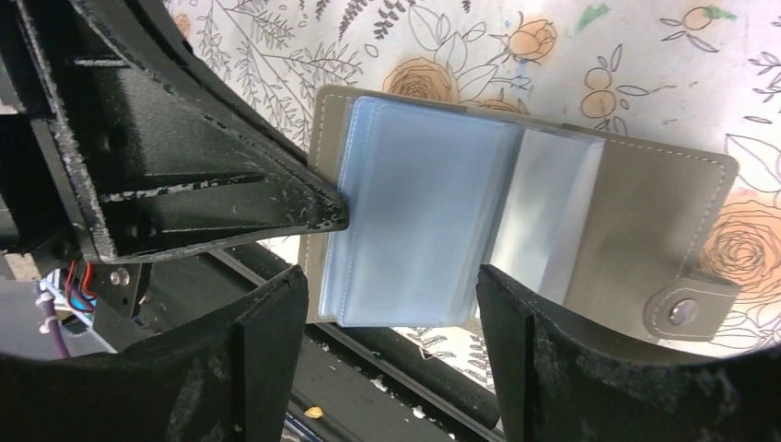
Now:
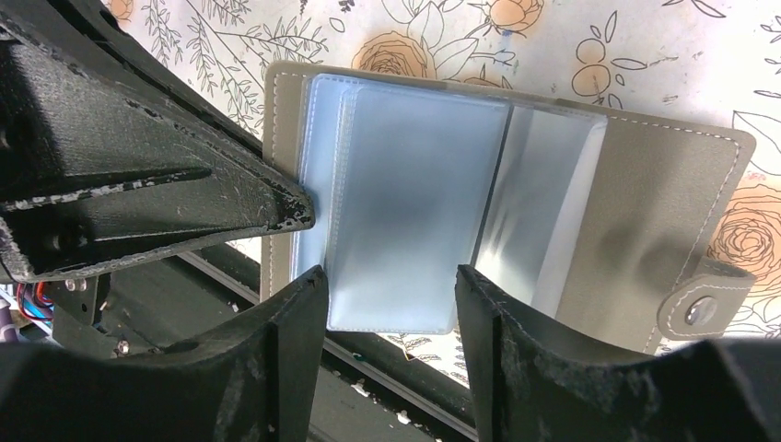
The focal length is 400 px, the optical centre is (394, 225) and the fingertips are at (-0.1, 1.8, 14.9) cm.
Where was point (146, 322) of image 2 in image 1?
[181, 316]
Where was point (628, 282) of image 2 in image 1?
[623, 287]
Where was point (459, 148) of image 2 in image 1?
[473, 164]
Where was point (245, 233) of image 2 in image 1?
[289, 231]
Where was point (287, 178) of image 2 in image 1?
[328, 184]
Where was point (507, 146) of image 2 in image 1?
[518, 164]
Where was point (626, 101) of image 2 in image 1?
[630, 123]
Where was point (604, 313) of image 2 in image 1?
[604, 314]
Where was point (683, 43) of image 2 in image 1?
[681, 73]
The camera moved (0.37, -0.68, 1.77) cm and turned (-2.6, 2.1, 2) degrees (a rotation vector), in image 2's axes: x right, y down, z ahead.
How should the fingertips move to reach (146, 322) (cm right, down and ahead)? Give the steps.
In image 1: (181, 316)
Lens distortion: small
With the camera's turn undone = (181, 316) rotated by (2.6, -2.1, -2) degrees = (167, 306)
Parallax in x = 167 - 146 = 21 px
Pixels from centre = 167 - 394 = -227 px
Depth = (focal length * move right - pixels from centre * move ahead) / parallax = (400 * 0.37 - (-227) * 1.77) / 21 = (148 - (-401.79)) / 21 = 549.79 / 21 = 26.2 cm
Right of the camera ~ -16.4 cm
Down from the camera ~ 6.4 cm
Offset = (right, down, depth) - fingertips = (-16.4, 6.4, 26.2) - (-0.1, 1.8, 14.9) = (-16.3, 4.6, 11.3) cm
If I closed now, would that point be between the fingertips? no
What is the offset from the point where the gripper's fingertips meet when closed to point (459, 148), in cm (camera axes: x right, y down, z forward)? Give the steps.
In image 1: (473, 164)
Lens distortion: small
With the camera's turn undone = (473, 164) rotated by (2.6, -2.1, -2) degrees = (456, 143)
Parallax in y = 143 - 148 = -5 px, too small to triangulate
Estimated depth ~ 13.0 cm
Right of the camera = (x - centre x) * depth / focal length = (459 - 394) * 13.0 / 400 = 2.1 cm
Down from the camera = (y - centre y) * depth / focal length = (148 - 225) * 13.0 / 400 = -2.5 cm
Offset = (right, down, depth) - fingertips = (2.1, -2.5, 13.0) - (-0.1, 1.8, 14.9) = (2.2, -4.3, -1.9) cm
If I closed now, would that point be between the fingertips? no
